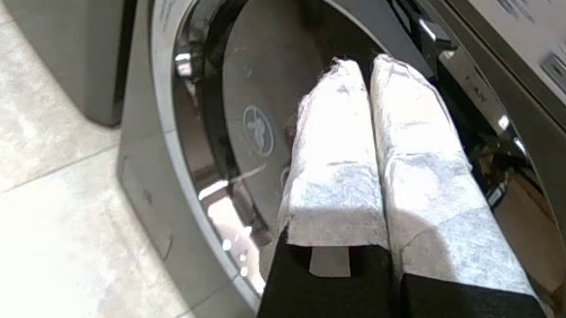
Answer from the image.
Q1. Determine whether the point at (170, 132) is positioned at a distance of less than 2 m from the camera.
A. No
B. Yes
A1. B. Yes

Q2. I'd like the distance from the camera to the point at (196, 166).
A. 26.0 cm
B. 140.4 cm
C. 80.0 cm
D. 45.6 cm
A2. C. 80.0 cm

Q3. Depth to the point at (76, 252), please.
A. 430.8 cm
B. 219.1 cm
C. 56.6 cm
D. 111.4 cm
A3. D. 111.4 cm

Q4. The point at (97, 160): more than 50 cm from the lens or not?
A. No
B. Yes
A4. B. Yes

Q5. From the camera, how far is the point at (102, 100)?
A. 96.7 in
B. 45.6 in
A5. B. 45.6 in

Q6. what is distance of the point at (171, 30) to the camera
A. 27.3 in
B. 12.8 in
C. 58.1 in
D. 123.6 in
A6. A. 27.3 in

